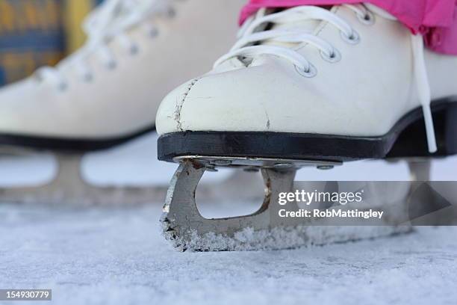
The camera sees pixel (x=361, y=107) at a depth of 699 millimeters.
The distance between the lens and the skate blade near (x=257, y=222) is 695 millimeters.
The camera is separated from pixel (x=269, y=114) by 654 millimeters.
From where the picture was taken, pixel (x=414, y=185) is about 855 millimeters away.
